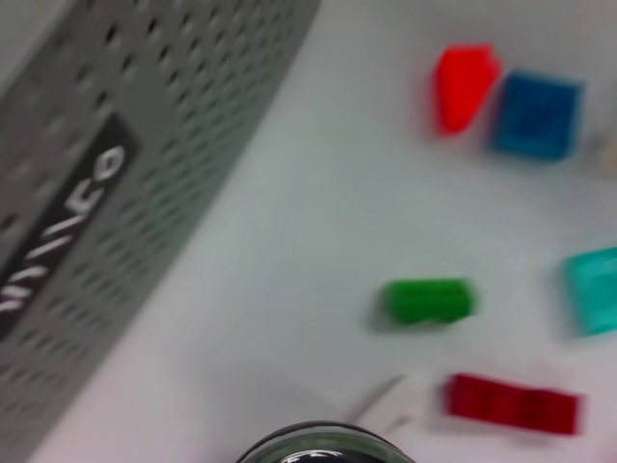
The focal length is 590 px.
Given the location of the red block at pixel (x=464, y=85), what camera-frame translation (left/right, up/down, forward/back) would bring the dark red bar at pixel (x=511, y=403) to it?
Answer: 0.4 inches to the left, 5.2 inches up and 1.1 inches forward.
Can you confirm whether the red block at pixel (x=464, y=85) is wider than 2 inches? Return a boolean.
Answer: False
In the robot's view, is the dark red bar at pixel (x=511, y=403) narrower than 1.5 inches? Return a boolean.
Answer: True
